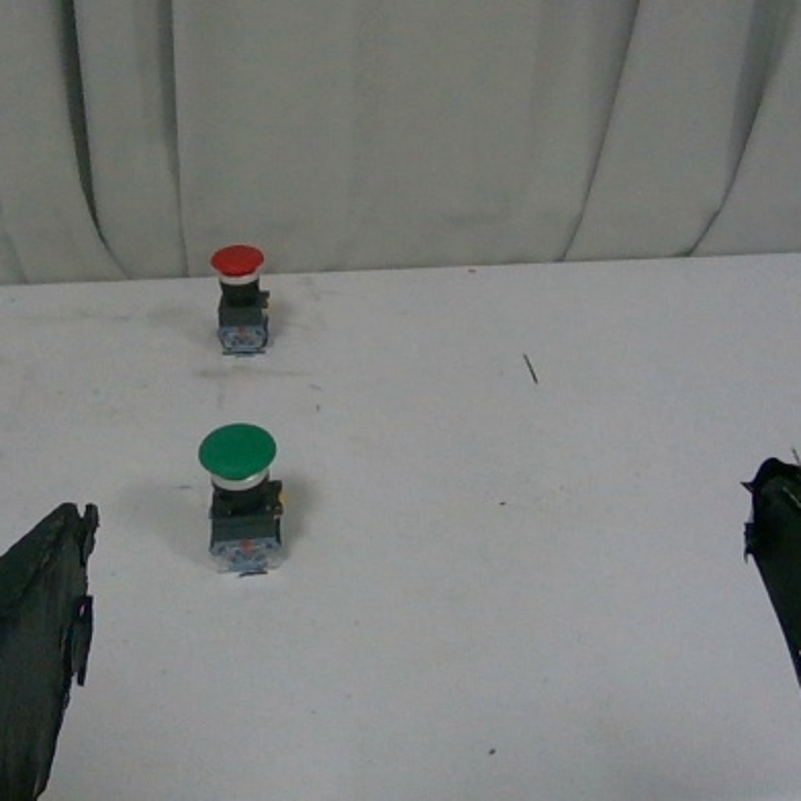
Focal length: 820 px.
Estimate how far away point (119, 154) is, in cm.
63.1
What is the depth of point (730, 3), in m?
0.583
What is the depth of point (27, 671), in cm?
8.2
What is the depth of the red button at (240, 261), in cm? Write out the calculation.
True span ~ 3.6 cm
Edges: (211, 261), (262, 261)
Span in the image = 262 - 211 = 51 px
Distance from the camera = focal length * true span / span in the image = 820 * 3.6 / 51 = 57.9 cm
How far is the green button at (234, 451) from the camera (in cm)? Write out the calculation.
True span ~ 3.7 cm
Edges: (199, 451), (274, 451)
Span in the image = 274 - 199 = 75 px
Distance from the camera = focal length * true span / span in the image = 820 * 3.7 / 75 = 40.5 cm
